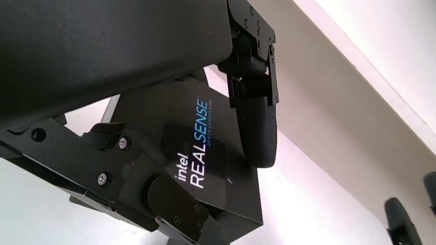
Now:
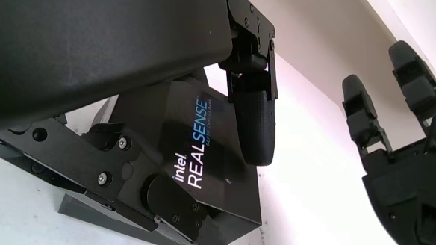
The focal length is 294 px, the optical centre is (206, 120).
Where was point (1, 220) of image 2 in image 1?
out of view
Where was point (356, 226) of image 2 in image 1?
out of view
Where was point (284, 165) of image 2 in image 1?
out of view
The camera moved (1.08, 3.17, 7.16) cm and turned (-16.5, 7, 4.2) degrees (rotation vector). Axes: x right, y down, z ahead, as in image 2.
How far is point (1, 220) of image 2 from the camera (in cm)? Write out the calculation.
Match in image 1: out of view, so can't triangulate
Depth by eye ≈ 14.8 cm
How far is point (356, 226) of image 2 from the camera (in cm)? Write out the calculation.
Match in image 1: out of view, so can't triangulate
Depth by eye ≈ 42.4 cm
